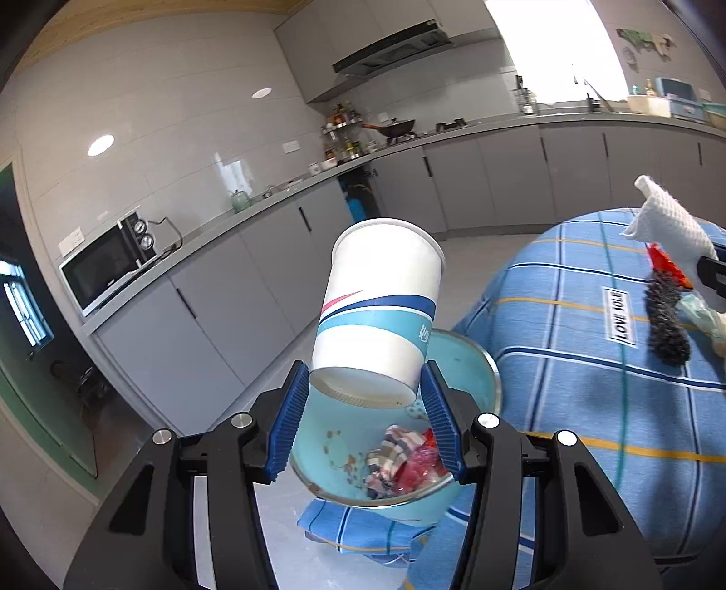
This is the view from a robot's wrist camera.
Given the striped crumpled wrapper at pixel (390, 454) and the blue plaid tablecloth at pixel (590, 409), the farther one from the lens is the striped crumpled wrapper.
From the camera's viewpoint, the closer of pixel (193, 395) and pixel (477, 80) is pixel (193, 395).
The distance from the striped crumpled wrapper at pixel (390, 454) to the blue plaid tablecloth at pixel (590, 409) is 0.9 ft.
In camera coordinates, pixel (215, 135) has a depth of 5.0 ft.
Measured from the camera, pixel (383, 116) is 7.1 ft away.
